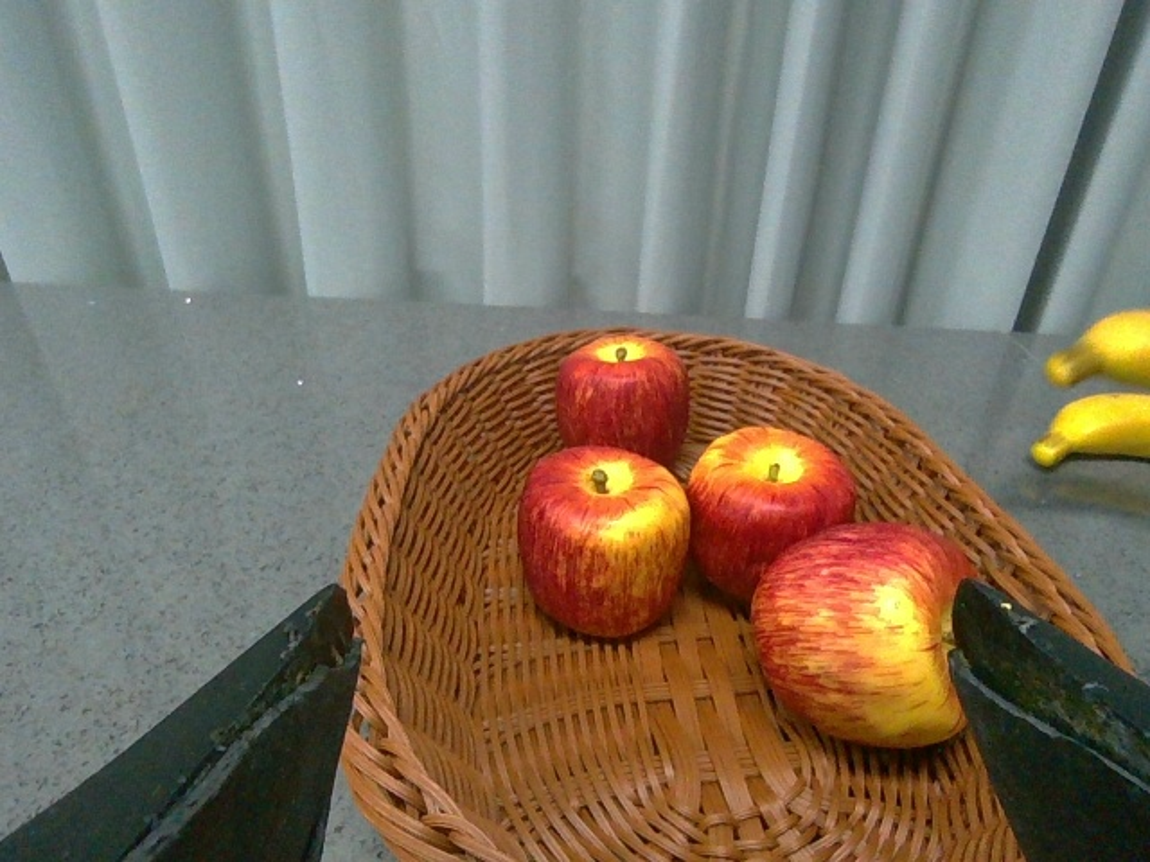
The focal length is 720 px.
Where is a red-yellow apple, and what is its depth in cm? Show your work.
Location: (852, 606)
Opposite edges: (852, 740), (868, 523)
Size in pixels = √((868 − 852)² + (740 − 523)²) = 218 px
Real size ≈ 6.8 cm
Distance = focal length × real size ÷ size in pixels = 720 × 6.8 ÷ 218 = 22.5 cm
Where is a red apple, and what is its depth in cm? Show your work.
Location: (604, 512)
Opposite edges: (594, 634), (609, 447)
Size in pixels = √((609 − 594)² + (634 − 447)²) = 188 px
Real size ≈ 7.5 cm
Distance = focal length × real size ÷ size in pixels = 720 × 7.5 ÷ 188 = 28.7 cm
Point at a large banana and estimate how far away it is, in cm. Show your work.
Location: (1107, 422)
Opposite edges: (1088, 397), (1093, 452)
Size in pixels = √((1093 − 1088)² + (452 − 397)²) = 55 px
Real size ≈ 3.5 cm
Distance = focal length × real size ÷ size in pixels = 720 × 3.5 ÷ 55 = 45.8 cm
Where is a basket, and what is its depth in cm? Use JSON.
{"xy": [513, 737], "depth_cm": 24.7}
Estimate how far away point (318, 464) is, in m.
0.419
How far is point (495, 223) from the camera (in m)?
0.628
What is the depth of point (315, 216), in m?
0.636
